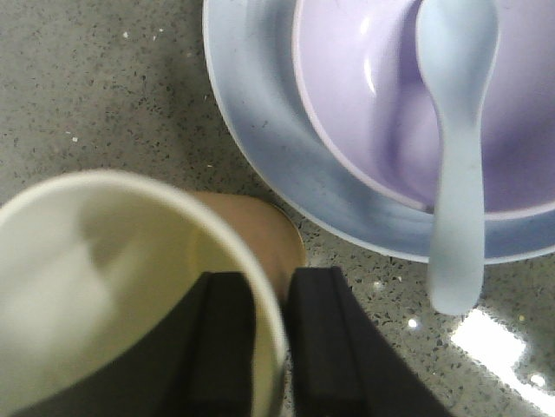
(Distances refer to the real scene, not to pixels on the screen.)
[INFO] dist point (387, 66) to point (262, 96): 6.3 cm.
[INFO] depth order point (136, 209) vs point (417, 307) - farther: Point (417, 307).
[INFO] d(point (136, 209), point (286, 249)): 7.3 cm.
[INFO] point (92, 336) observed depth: 14.3 cm.
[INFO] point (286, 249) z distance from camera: 17.8 cm.
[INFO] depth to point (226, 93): 21.6 cm.
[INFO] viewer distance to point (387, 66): 21.1 cm.
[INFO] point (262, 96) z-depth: 22.1 cm.
